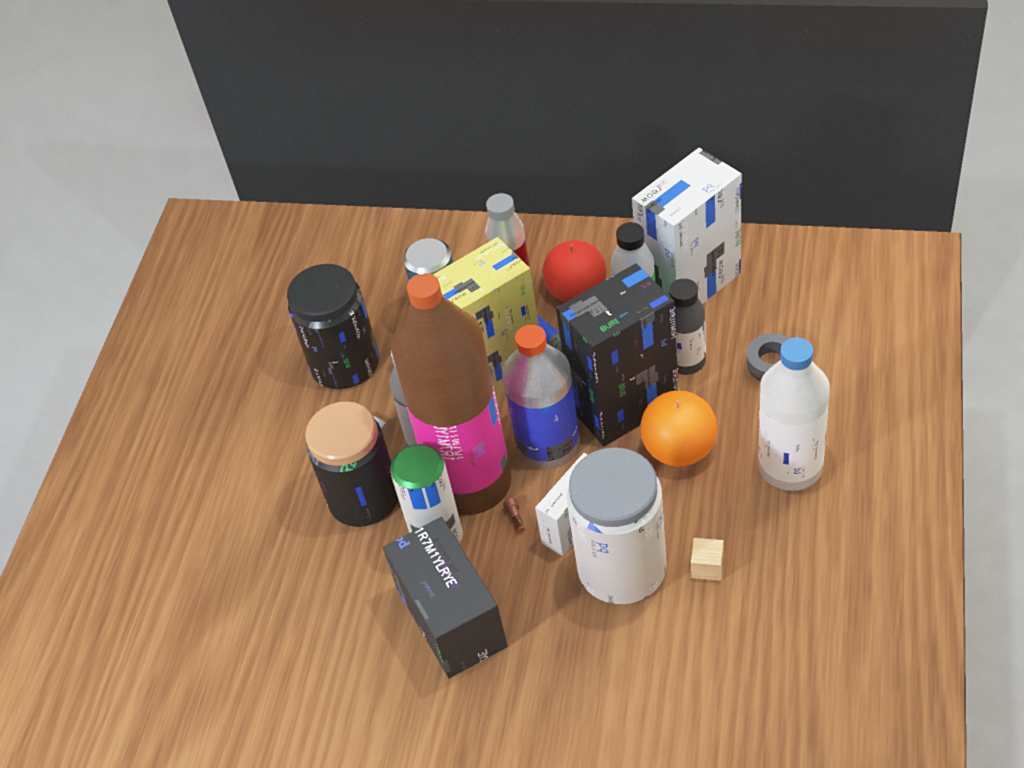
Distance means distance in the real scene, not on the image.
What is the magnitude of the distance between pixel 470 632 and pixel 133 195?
1.707 metres

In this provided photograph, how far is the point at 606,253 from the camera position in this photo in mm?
1759

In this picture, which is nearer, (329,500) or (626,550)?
(626,550)

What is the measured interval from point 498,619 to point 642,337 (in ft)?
1.047

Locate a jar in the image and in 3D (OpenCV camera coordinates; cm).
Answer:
[351,463], at (-16.0, 7.9, 146.9)

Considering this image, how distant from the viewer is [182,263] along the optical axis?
183.3 cm

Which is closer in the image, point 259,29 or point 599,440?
point 599,440

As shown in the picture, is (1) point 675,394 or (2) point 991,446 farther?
(2) point 991,446

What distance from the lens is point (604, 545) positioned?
1.373 meters

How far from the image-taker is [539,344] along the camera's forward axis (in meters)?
1.447

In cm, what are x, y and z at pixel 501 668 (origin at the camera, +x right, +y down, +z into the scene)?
(-1.0, 27.7, 143.3)

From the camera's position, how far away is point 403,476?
1.424m

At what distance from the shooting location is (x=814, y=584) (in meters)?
1.450

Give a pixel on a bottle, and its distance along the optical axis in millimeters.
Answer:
(541,401), 1481 millimeters

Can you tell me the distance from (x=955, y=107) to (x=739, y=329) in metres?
0.424

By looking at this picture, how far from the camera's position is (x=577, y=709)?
139.6cm

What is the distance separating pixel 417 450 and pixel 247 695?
0.293 meters

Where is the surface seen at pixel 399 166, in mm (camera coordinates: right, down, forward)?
(-157, -304, 2057)

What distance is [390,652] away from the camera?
1.458m
